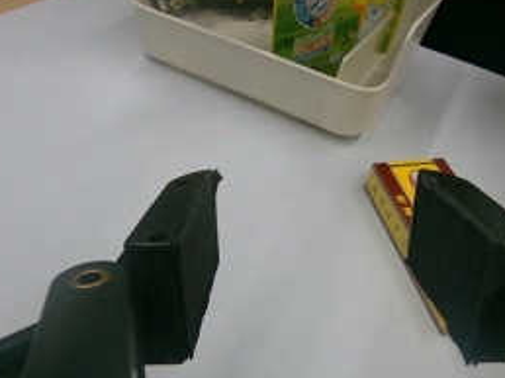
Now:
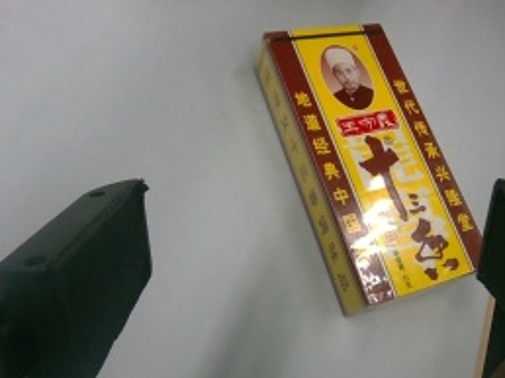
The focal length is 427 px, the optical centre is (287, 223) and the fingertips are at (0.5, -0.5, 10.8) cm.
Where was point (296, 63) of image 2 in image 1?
[394, 179]
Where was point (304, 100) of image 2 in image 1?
[401, 199]
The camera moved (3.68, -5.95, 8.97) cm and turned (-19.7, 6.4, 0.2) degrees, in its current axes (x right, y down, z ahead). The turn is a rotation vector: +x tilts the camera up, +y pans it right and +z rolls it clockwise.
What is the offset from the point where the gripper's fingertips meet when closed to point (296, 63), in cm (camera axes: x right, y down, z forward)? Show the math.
Match in image 1: (394, 179)
Lens distortion: small
Corrected for the turn = (394, 179) rotated by (19.7, -6.4, -0.2) degrees = (352, 21)
Disparity in x = 352 - 296 = 56 px
Pixels from centre = 352 - 287 = 65 px
Depth = (focal length * move right - pixels from centre * move ahead) / disparity = (427 * 3.68 - 65 * 8.97) / 56 = (1571.36 - 583.05) / 56 = 988.31 / 56 = 17.6 cm
Right of the camera = (x - centre x) * depth / focal length = (296 - 287) * 17.6 / 427 = 0.4 cm
Down from the camera = (y - centre y) * depth / focal length = (63 - 223) * 17.6 / 427 = -6.6 cm
From the fingertips = (right, down, depth) - fingertips = (0.4, -6.6, 17.6) - (0.5, -0.5, 10.8) = (-0.1, -6.1, 6.8) cm
Between the fingers? no
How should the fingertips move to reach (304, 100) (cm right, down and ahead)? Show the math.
Match in image 1: (401, 199)
Lens distortion: small
Corrected for the turn = (401, 199) rotated by (19.7, -6.4, -0.2) degrees = (358, 45)
Disparity in y = 45 - 100 = -55 px
Pixels from centre = 45 - 223 = -178 px
Depth = (focal length * move down - pixels from centre * move ahead) / disparity = (427 * (-5.95) - (-178) * 8.97) / (-55) = (-2540.65 - (-1596.66)) / (-55) = -943.99 / (-55) = 17.2 cm
Right of the camera = (x - centre x) * depth / focal length = (304 - 287) * 17.2 / 427 = 0.7 cm
Down from the camera = (y - centre y) * depth / focal length = (100 - 223) * 17.2 / 427 = -5.0 cm
From the fingertips = (right, down, depth) - fingertips = (0.7, -5.0, 17.2) - (0.5, -0.5, 10.8) = (0.2, -4.5, 6.4) cm
Between the fingers? no
